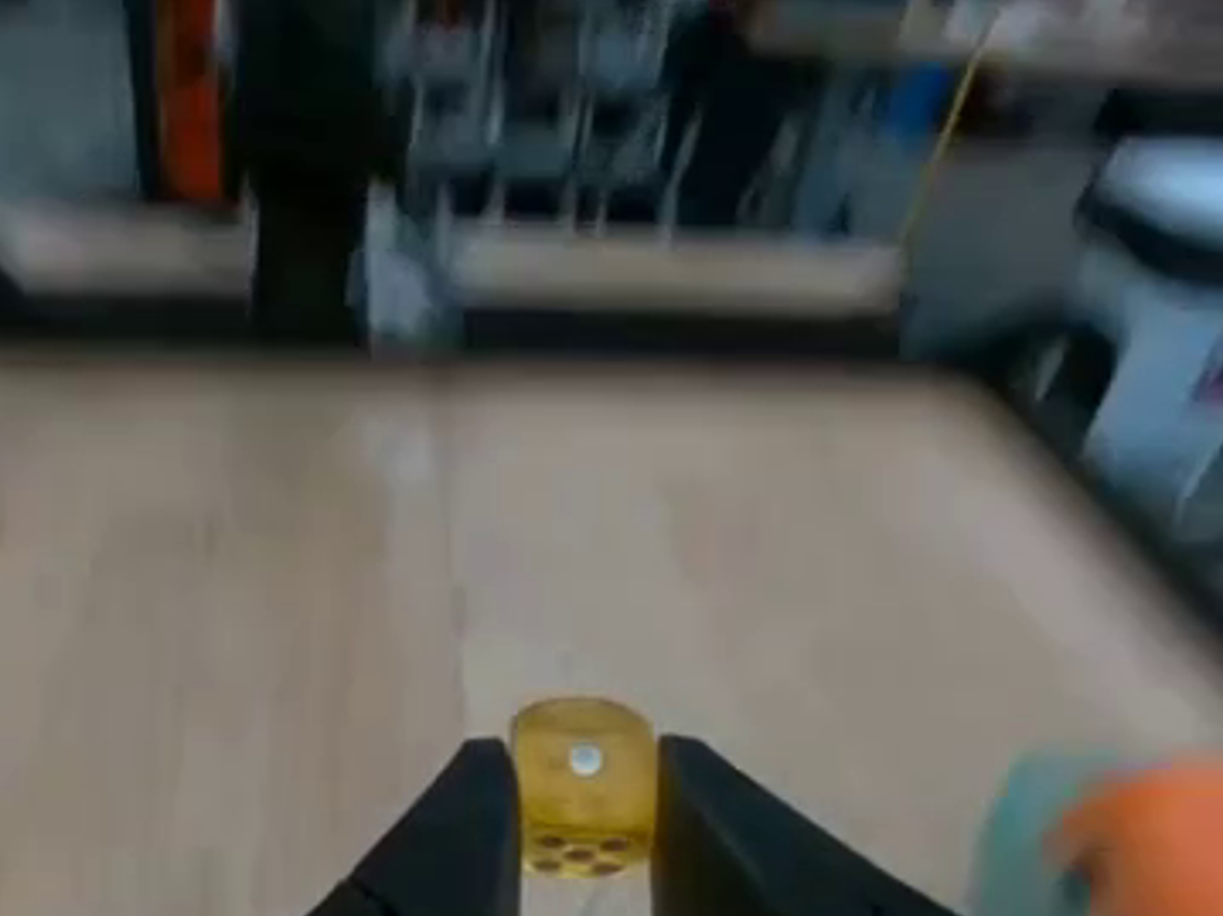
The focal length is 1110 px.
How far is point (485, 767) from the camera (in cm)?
9.7
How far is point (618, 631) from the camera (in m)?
0.42
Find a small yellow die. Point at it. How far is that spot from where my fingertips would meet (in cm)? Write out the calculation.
Where the fingertips would meet: at (575, 785), depth ≈ 10.9 cm
Small yellow die: at (574, 788), depth ≈ 10.3 cm
Forward = object depth − fingertip depth = 10.3 − 10.9 = -0.6 cm
Right of the fingertips ≈ -0.1 cm
Down from the fingertips ≈ -0.1 cm
Total distance = √(forward² + right² + down²) = √((-0.6)² + (-0.1)² + (-0.1)²) = 0.6 cm
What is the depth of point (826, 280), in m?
0.66
